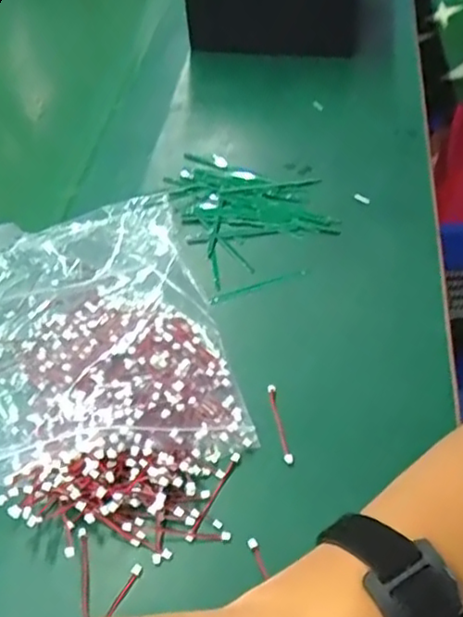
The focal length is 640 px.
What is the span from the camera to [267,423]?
1.255 ft

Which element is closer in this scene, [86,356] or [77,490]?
[77,490]

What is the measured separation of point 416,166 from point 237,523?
354 mm

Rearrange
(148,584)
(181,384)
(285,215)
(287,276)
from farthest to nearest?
(285,215), (287,276), (181,384), (148,584)

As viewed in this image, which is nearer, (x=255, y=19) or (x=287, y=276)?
(x=287, y=276)

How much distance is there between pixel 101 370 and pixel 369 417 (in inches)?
6.74

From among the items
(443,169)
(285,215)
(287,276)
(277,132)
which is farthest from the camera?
(443,169)

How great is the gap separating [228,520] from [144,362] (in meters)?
0.114

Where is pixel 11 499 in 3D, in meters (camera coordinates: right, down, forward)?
(-0.118, 0.103, 0.341)

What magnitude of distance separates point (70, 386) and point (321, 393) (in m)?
0.157

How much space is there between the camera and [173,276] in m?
0.475

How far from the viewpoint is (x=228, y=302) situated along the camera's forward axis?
1.496 feet

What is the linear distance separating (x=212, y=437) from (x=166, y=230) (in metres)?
0.197

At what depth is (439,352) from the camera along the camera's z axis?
423 mm

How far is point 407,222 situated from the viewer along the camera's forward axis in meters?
0.508

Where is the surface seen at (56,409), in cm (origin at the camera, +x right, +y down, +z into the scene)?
(-10.4, 6.0, 38.2)

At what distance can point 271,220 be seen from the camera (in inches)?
20.42

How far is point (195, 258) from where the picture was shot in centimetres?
49.2

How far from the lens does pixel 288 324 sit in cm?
43.5

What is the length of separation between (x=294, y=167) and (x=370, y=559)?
385 mm

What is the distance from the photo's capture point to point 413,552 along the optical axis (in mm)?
253

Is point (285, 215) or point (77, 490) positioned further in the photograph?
point (285, 215)

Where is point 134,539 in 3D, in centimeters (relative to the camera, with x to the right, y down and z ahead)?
(-5.2, 12.4, 33.6)
